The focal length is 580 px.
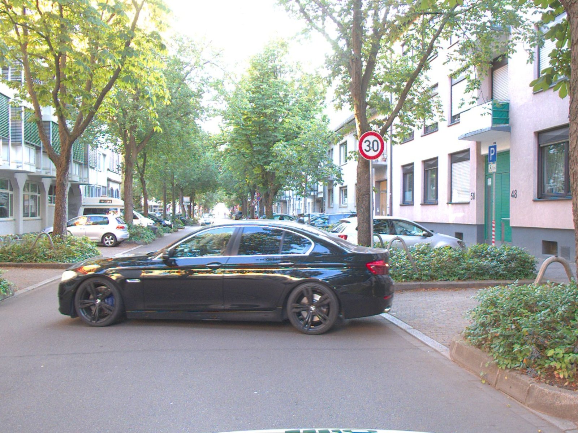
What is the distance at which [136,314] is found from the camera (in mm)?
7940

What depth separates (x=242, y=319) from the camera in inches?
308

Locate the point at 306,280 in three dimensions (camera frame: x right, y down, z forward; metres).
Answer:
(0.22, 0.80, 7.61)

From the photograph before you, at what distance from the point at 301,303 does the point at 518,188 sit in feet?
41.1

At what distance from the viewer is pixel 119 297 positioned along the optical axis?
8002mm

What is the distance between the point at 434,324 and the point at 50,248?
43.4ft

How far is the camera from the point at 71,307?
8.18 meters

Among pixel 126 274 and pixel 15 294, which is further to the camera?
pixel 15 294

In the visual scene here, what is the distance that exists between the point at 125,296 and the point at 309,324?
2536 millimetres

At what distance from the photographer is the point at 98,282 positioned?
7.91m

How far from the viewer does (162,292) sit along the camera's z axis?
7.90m

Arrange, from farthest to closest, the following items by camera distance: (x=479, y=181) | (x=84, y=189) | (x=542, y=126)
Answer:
(x=84, y=189) → (x=479, y=181) → (x=542, y=126)

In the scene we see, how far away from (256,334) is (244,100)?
965 inches

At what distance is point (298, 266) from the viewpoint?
767 cm

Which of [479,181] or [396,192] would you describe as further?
[396,192]

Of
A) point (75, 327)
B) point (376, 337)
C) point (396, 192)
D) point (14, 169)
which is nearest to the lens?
point (376, 337)

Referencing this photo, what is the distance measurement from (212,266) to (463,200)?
1672 centimetres

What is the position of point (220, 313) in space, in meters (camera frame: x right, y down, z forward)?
(-0.93, 1.26, 7.96)

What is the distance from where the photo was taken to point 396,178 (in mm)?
30744

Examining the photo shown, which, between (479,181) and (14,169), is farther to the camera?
(14,169)

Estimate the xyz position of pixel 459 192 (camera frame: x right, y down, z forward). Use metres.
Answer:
(6.76, -0.91, 22.97)

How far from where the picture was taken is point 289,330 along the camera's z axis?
7.81 meters

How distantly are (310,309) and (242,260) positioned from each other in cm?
110
